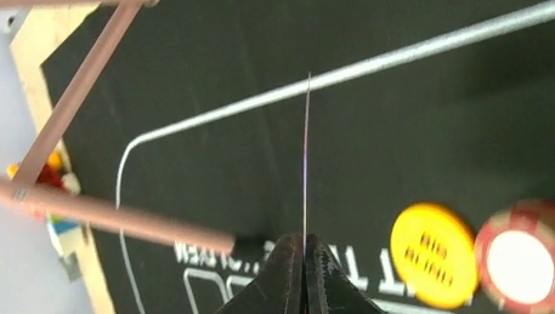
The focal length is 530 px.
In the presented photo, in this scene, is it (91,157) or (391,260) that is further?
(91,157)

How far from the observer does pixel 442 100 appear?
0.725ft

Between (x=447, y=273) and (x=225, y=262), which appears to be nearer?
(x=447, y=273)

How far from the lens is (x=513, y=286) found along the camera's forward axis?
194mm

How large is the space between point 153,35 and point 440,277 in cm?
28.6

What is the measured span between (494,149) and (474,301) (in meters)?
0.073

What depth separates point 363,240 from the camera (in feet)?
0.921

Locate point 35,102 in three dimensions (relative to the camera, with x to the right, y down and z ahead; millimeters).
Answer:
(-328, -73, 741)

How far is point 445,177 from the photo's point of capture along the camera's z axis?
229 mm

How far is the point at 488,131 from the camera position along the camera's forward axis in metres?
0.207

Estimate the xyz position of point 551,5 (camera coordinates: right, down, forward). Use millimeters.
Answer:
(94, -52, 177)

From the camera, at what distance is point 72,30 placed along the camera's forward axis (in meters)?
0.555

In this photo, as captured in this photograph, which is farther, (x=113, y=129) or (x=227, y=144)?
(x=113, y=129)

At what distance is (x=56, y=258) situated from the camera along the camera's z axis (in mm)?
835

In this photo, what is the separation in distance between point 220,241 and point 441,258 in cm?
15.4

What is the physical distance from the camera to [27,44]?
0.698 m

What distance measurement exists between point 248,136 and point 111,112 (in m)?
0.233
